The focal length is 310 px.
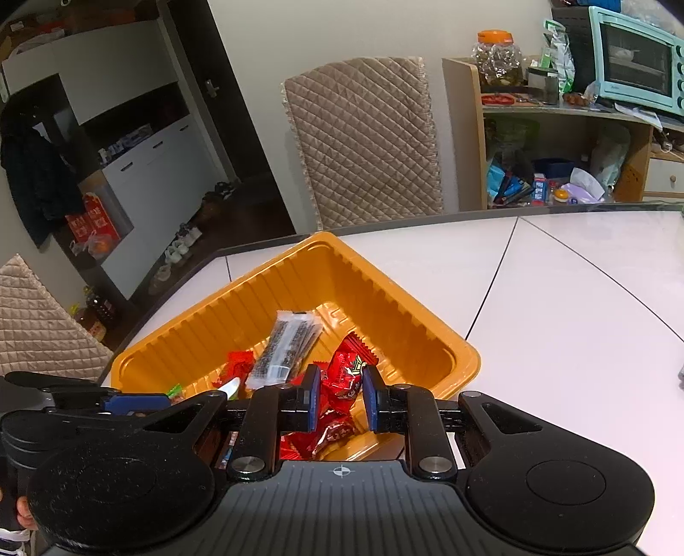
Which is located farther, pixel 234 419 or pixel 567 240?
pixel 567 240

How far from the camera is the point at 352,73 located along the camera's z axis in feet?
2.475

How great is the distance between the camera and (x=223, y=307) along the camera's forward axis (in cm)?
29.7

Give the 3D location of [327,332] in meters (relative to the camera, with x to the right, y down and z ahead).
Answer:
(-0.014, 0.036, 0.312)

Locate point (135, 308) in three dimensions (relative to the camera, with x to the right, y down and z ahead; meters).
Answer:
(-1.389, 0.085, 1.826)

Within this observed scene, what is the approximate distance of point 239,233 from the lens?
2.152 metres

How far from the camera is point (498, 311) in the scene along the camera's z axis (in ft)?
0.915

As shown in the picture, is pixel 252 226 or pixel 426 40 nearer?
pixel 426 40

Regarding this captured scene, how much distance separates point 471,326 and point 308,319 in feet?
0.501

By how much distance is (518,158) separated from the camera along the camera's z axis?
0.952m

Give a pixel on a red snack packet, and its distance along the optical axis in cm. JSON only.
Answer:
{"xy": [346, 377], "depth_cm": 14.1}

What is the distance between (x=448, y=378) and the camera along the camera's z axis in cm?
17.6

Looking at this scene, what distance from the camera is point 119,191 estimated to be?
168.4 cm

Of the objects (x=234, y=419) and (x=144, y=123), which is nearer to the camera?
(x=234, y=419)

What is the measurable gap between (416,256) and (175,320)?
27.5 centimetres

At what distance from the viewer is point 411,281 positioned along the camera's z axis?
338mm

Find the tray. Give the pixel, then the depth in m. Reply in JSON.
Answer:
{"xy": [406, 316], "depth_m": 0.225}

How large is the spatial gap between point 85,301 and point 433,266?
2.321m

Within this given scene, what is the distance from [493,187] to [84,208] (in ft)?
7.700
